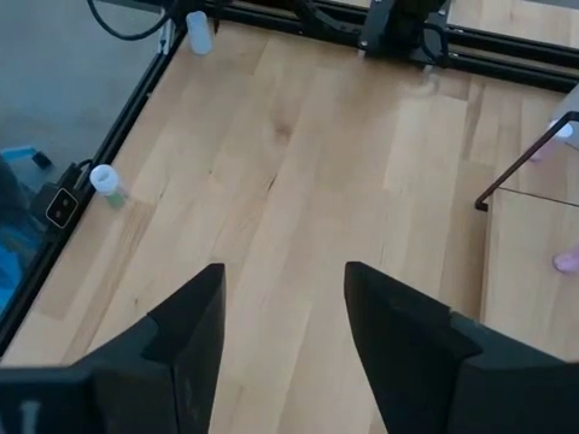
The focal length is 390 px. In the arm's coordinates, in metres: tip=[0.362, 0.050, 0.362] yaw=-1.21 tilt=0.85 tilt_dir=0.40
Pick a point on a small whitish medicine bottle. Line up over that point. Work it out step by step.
Small whitish medicine bottle: pixel (105, 180)
Spot straight below the gripper: (275, 383)
Offset right in the picture ≈ -0.211 m
Offset up in the picture ≈ 0.235 m
Picture right, in the arm's axes = (cos(yaw), sin(yaw)) = (cos(-1.21), sin(-1.21)) = (0.353, -0.936)
Picture up, in the arm's axes = (-sin(yaw), cos(yaw)) = (0.936, 0.353)
Move = offset right × picture right + offset up × picture up = -0.211 × (0.353, -0.936) + 0.235 × (0.936, 0.353) = (0.145, 0.280) m
New position = tip + move = (0.362, 0.050) + (0.145, 0.280) = (0.507, 0.330) m
Distance to move = √(0.145² + 0.280²) = 0.315 m
Lined up before the move (within 0.02 m)? 0.315 ≥ 0.02, so no
